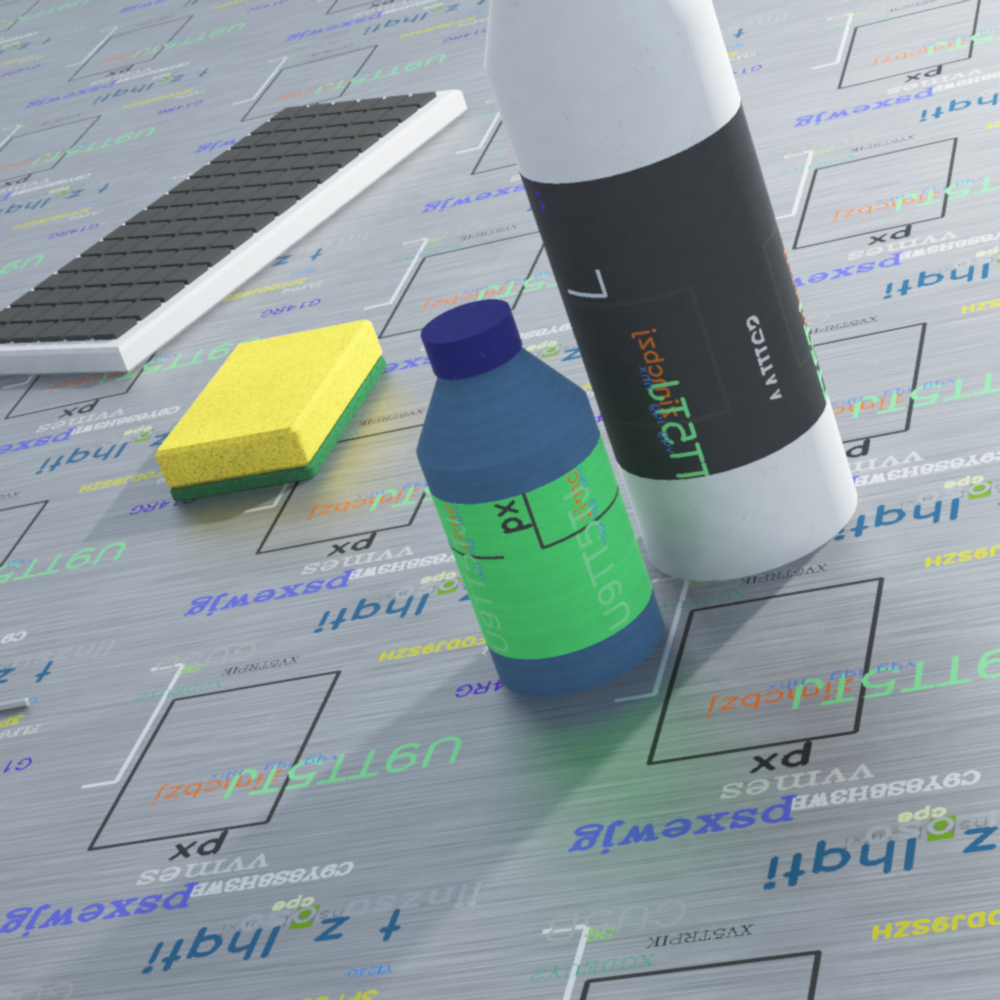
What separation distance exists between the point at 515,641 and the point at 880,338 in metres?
0.249

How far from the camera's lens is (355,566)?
3.329 ft

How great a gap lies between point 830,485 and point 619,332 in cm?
9.5

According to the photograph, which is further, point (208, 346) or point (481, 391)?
point (208, 346)

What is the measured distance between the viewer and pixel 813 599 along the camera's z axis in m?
0.881

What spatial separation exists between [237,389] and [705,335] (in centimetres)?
33.0

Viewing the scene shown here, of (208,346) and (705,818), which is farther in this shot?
(208,346)

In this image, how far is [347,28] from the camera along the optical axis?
68.13 inches

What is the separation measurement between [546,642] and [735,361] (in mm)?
111

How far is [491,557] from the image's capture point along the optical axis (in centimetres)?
85.9

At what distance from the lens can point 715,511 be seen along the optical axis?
0.900m

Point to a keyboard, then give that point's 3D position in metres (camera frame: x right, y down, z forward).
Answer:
(212,233), at (-0.148, -0.137, 1.379)

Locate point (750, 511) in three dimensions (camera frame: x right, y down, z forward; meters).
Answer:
(0.084, 0.004, 0.899)

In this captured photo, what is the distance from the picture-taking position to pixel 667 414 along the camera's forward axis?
2.908ft

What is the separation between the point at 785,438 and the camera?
35.20 inches

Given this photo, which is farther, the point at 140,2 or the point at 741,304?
the point at 140,2

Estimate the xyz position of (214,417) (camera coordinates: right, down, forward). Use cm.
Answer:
(-12.0, -3.5, 112.9)

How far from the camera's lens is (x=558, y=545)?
2.803ft
